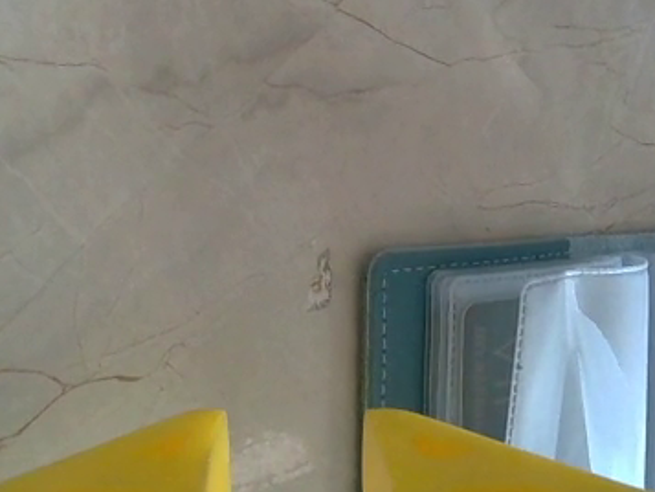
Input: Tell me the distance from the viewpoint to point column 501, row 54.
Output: 16.0 cm.
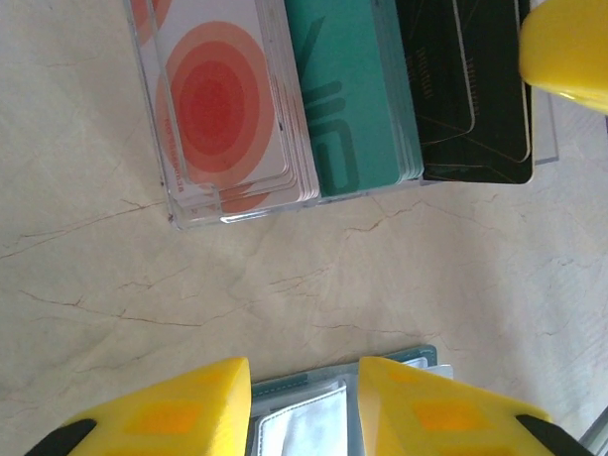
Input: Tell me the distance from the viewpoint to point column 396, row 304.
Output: 22.6 cm.
